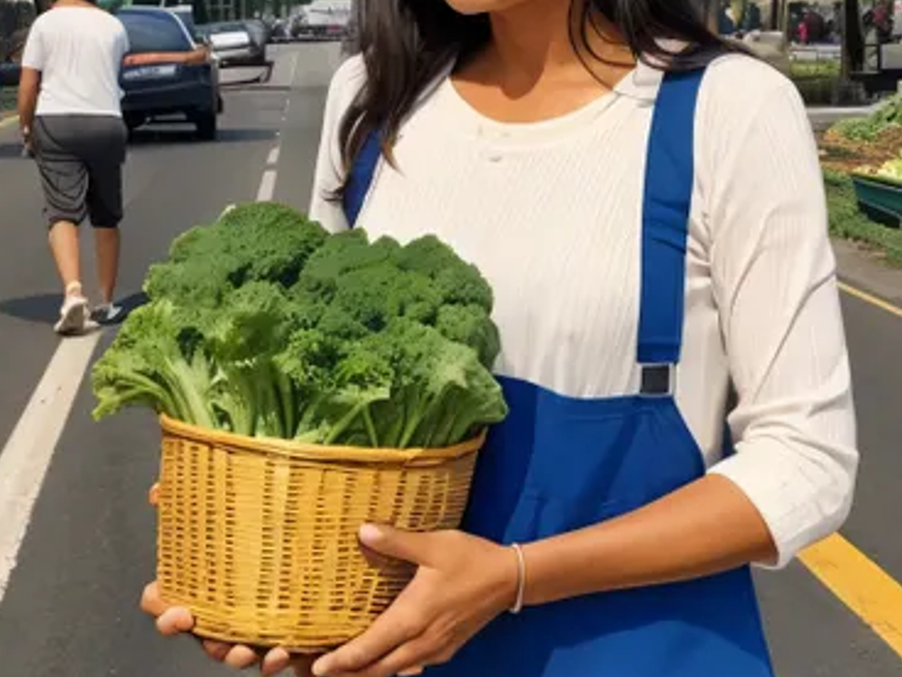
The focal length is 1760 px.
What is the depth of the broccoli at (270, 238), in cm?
166.5
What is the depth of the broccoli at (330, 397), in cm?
154.5
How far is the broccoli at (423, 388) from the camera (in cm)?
152.7
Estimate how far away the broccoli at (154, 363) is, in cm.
164.3
